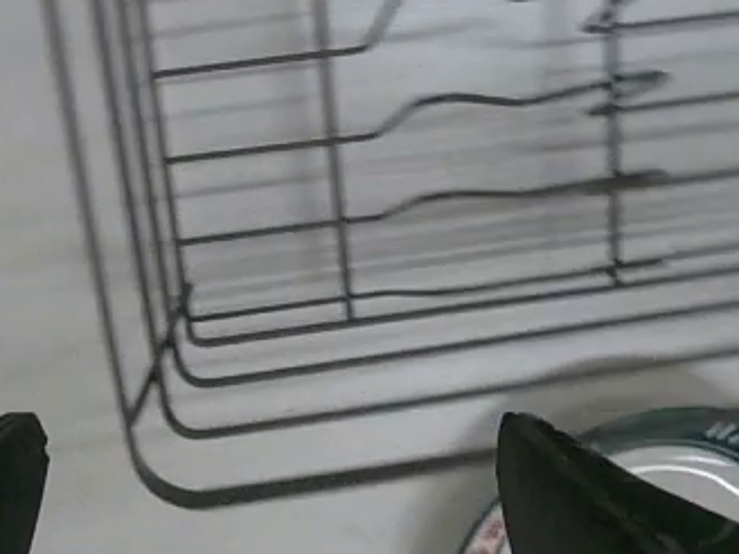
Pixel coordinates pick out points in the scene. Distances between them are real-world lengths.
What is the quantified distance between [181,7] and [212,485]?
0.633ft

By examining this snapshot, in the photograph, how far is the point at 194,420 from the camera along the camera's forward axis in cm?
36.1

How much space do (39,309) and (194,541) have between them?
122 millimetres

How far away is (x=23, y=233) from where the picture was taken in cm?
32.8

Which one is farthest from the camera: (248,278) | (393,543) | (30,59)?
(393,543)

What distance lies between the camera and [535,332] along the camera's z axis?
38.6cm

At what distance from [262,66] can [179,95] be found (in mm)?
33

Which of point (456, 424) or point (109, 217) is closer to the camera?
point (109, 217)

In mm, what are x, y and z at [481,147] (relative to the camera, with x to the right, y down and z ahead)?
(44, -51, 361)

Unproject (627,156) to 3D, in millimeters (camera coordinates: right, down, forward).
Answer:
(106, -49, 376)

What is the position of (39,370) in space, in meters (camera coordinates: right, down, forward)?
(-0.132, 0.037, 0.341)

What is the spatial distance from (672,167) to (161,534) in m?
0.268

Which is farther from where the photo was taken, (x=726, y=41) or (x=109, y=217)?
(x=726, y=41)

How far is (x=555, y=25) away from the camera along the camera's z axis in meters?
0.356

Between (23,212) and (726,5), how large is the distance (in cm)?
28.9

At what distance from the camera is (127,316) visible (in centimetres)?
34.4

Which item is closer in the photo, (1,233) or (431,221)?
(1,233)

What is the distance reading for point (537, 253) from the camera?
37.8 centimetres

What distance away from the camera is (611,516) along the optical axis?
0.097 meters

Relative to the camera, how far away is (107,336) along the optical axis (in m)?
0.344

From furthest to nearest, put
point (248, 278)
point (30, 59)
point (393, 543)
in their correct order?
point (393, 543), point (248, 278), point (30, 59)

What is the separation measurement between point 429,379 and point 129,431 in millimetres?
128

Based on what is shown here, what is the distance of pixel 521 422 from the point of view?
0.452 feet
